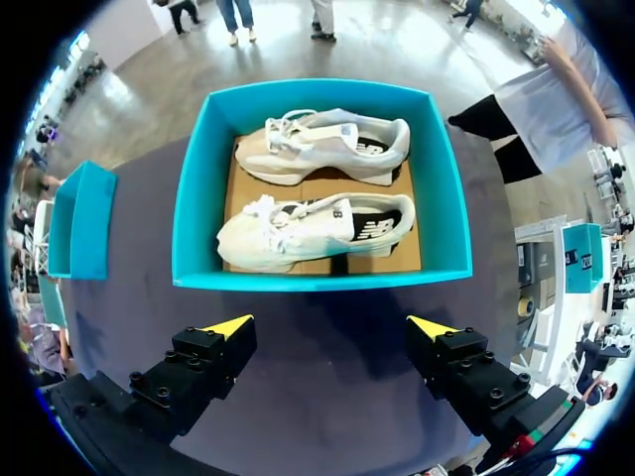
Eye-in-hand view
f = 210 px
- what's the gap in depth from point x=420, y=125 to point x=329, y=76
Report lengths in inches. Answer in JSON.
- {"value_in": 40.4}
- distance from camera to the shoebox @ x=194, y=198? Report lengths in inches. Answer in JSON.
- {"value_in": 9.6}
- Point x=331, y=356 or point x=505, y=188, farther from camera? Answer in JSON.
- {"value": "point x=505, y=188"}
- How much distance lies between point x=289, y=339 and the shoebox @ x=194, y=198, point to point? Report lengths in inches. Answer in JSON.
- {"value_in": 10.7}
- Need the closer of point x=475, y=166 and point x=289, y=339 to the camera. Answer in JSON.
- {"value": "point x=289, y=339"}
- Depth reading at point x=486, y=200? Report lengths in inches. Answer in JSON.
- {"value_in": 15.4}
